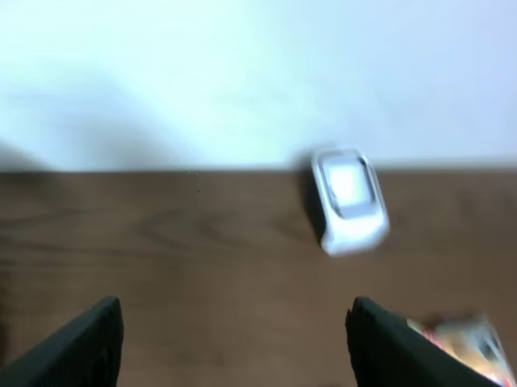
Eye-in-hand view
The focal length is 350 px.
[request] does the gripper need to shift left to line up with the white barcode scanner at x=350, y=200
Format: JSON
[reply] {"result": false}
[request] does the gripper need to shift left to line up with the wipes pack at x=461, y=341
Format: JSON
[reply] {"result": false}
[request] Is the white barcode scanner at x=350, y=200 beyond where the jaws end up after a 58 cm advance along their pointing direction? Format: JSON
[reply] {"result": false}
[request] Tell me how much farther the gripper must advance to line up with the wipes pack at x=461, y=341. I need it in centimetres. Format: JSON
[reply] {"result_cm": 21.4}
